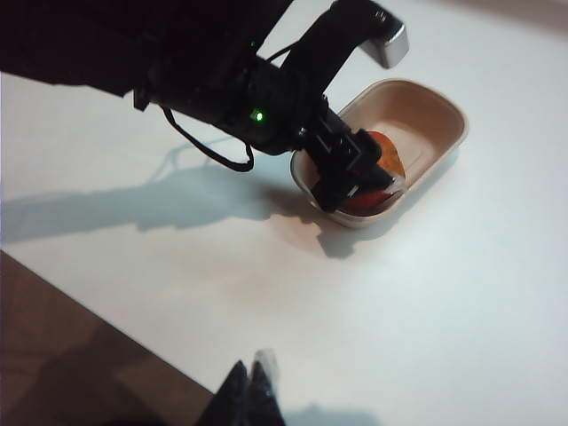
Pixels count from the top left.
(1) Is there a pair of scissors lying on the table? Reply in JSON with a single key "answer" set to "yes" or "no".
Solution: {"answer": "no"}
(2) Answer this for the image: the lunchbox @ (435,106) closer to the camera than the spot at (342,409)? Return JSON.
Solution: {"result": false}
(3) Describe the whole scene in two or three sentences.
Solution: A black robot arm reaches in from the upper left over a white table, with its gripper at a round orange-red object in a beige, rounded container. A small green light glows on the arm, and its shadow falls across the table. A darker brown area shows beyond the table's edge at the lower left, and a dark gripper tip pokes in at the bottom.
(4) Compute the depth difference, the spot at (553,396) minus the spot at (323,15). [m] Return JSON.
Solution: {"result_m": 0.045}
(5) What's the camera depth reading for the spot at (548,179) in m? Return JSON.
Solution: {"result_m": 0.428}
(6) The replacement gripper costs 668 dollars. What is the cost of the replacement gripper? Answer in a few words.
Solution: 668 dollars
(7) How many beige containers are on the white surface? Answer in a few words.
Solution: One container
